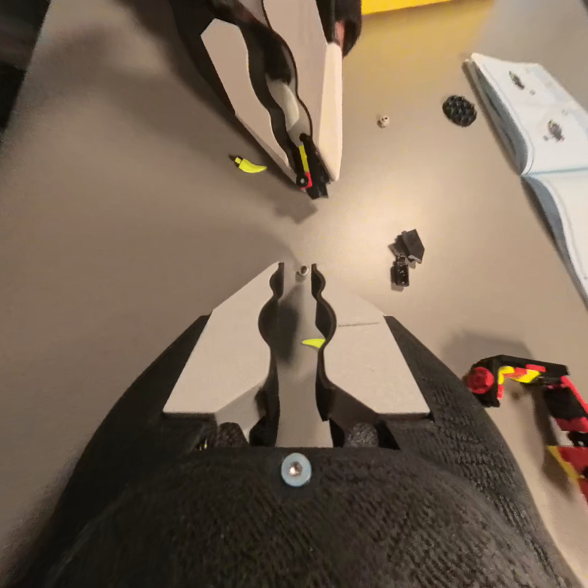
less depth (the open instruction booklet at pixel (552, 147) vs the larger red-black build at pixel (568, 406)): The larger red-black build
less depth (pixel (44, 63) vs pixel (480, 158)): Pixel (44, 63)
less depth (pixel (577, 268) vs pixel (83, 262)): Pixel (83, 262)
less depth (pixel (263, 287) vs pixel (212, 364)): Pixel (212, 364)
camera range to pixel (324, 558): 4.1 cm
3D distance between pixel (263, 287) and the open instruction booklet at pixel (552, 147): 29.3 cm
